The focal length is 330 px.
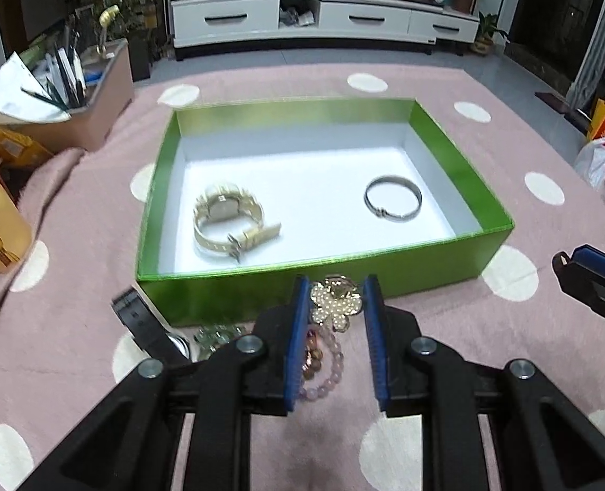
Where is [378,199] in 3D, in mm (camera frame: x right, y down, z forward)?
(79, -48, 331)

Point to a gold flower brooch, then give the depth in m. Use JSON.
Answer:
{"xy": [335, 302], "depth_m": 0.124}

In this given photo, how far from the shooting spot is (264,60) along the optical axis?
1.569 metres

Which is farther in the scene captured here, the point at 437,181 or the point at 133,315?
the point at 437,181

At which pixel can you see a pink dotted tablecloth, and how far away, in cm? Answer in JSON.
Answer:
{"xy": [504, 145], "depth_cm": 41.7}

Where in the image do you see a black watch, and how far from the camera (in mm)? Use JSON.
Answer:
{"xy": [147, 331], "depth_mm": 179}

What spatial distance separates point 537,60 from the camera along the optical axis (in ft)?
6.078

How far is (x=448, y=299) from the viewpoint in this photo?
0.859 feet

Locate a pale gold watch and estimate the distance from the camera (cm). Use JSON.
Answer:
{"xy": [229, 217], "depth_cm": 29.9}

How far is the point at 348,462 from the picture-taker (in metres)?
0.184

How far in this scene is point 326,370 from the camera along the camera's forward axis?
22.5 cm

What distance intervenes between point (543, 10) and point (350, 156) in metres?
3.123

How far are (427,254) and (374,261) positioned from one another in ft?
0.134

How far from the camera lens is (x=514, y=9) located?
1785mm

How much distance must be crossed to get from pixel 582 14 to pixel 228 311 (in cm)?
335.7

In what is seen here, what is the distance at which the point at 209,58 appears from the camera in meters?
1.586

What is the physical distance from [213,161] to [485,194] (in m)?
0.287

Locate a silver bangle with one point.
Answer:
(393, 197)

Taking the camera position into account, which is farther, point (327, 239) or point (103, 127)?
point (103, 127)

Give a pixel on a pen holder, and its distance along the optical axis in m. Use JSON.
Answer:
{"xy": [86, 119], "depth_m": 0.330}

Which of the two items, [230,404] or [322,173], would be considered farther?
[322,173]

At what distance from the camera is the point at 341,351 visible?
23.5 centimetres

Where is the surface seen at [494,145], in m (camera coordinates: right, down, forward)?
(0.290, -0.146, 0.416)
